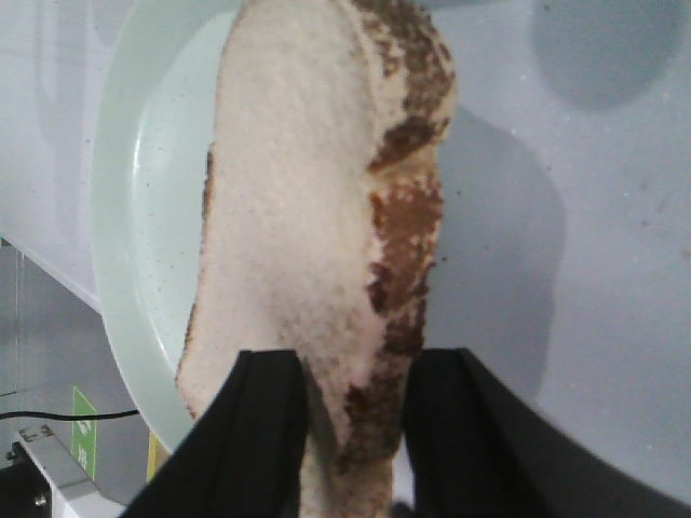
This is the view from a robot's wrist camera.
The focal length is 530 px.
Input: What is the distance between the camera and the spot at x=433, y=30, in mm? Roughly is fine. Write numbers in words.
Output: one hundred six millimetres
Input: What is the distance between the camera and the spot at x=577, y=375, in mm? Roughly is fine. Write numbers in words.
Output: one hundred twenty-three millimetres
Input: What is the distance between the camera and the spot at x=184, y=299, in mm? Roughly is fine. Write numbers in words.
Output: two hundred thirty millimetres
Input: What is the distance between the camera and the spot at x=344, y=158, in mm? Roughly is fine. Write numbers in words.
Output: one hundred ten millimetres
